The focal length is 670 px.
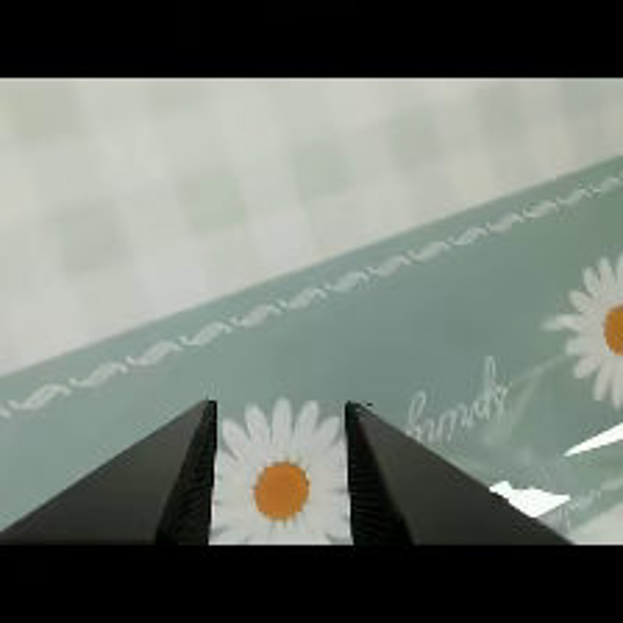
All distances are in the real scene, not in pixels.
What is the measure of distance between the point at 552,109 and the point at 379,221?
167mm

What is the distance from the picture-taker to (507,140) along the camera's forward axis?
19.00 inches

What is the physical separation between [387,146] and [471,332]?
0.471 ft

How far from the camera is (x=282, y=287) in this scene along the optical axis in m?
0.43

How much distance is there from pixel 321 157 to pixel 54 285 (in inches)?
7.29

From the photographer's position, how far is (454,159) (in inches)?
18.45

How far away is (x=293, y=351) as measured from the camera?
16.97 inches

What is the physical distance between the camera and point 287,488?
432mm

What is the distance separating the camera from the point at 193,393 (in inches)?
16.09

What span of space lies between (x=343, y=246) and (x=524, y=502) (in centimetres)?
23.8

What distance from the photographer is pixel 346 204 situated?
1.449ft

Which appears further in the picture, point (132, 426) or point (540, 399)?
point (540, 399)

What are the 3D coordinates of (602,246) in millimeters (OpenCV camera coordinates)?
(240, -59, 515)

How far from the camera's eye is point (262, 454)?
0.42 meters

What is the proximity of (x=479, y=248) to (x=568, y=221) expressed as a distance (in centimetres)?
8.2

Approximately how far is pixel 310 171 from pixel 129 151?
0.12m

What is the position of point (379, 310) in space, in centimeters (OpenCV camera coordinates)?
(6.0, -0.8, 45.2)

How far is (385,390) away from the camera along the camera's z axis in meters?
0.46

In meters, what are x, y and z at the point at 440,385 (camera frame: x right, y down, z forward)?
(0.106, 0.044, 0.470)

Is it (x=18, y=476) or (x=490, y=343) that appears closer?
(x=18, y=476)

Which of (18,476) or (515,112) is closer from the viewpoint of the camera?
(18,476)
